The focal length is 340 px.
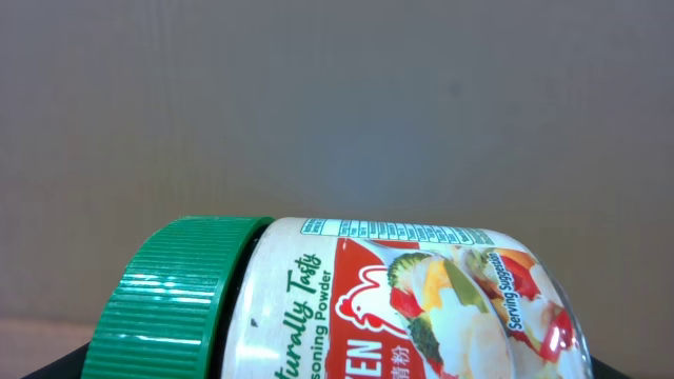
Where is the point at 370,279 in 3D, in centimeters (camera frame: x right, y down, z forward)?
(0.7, 1.9, 7.0)

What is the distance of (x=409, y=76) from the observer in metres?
0.19

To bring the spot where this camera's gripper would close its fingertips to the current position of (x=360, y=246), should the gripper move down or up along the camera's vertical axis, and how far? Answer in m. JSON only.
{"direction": "up", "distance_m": 0.022}

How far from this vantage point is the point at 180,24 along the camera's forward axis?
18.6 centimetres

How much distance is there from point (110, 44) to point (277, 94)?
9.9 centimetres

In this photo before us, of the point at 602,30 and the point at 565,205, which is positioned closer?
the point at 602,30

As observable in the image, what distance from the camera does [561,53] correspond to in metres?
0.18

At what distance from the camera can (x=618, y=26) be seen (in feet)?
0.56

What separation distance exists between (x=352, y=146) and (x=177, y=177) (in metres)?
0.11

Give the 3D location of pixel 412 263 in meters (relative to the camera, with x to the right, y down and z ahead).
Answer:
(0.017, 0.016, 0.073)

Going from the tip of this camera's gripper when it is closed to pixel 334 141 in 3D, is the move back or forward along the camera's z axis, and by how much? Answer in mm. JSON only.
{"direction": "forward", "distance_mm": 109}

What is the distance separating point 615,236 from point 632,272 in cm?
3.2

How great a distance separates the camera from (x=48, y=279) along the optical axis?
25.7 cm

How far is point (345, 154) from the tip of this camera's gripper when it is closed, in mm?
125

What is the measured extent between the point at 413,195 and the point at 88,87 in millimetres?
207

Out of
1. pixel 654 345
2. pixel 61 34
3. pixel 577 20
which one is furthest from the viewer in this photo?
pixel 654 345

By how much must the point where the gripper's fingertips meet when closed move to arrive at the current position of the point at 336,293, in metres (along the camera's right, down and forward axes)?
(0.001, -0.014, -0.027)

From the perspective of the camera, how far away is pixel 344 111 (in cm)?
19.7

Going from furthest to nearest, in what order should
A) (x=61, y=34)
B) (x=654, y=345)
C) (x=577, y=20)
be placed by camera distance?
1. (x=654, y=345)
2. (x=61, y=34)
3. (x=577, y=20)

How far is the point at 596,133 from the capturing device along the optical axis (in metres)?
0.19

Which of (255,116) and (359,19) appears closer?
(359,19)

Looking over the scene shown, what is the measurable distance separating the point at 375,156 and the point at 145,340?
0.16 m

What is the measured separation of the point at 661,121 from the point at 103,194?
34.0 cm

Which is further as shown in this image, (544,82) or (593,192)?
(593,192)

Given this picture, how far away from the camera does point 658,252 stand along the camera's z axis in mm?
216

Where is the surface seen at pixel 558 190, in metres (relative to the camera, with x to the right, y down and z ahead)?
(0.136, 0.001, 0.206)

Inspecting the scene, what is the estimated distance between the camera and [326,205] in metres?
0.22
